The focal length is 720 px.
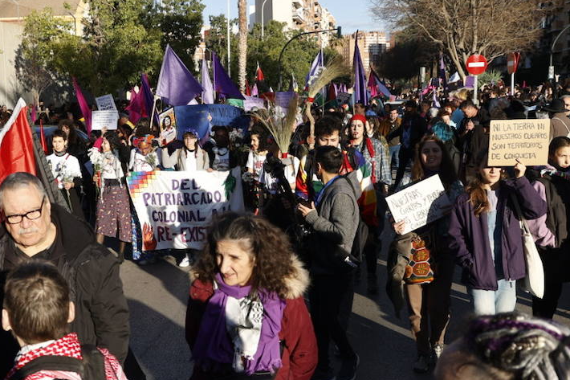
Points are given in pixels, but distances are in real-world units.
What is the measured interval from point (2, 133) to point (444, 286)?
3.23 meters

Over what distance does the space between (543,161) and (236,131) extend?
27.9 ft

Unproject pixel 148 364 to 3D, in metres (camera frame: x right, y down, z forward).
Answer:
(-1.08, 1.37, 5.53)

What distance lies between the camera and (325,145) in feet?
20.2

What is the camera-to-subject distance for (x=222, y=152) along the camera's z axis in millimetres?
9148

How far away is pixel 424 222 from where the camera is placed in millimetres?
5334

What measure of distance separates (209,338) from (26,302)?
97cm

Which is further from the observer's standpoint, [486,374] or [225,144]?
[225,144]

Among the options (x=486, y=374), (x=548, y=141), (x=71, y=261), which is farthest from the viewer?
(x=548, y=141)

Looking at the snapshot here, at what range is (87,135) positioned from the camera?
45.5 ft

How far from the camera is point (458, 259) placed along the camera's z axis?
5.00m

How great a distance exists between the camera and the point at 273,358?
289 centimetres

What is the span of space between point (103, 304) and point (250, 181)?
19.0 feet

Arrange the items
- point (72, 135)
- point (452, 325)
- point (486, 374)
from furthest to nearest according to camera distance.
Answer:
point (72, 135)
point (452, 325)
point (486, 374)

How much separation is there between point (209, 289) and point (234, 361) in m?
0.33

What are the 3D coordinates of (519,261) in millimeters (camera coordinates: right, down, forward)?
(1534, 474, 4949)

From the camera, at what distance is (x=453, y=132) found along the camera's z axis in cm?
1151

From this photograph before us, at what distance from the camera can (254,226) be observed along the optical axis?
117 inches

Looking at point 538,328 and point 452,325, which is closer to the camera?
point 538,328

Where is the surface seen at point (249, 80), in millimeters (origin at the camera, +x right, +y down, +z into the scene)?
(-2508, -7485, 49238)

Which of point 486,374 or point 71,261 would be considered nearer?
point 486,374

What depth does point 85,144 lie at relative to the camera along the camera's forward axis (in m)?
12.8

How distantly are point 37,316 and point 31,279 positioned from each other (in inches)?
5.1
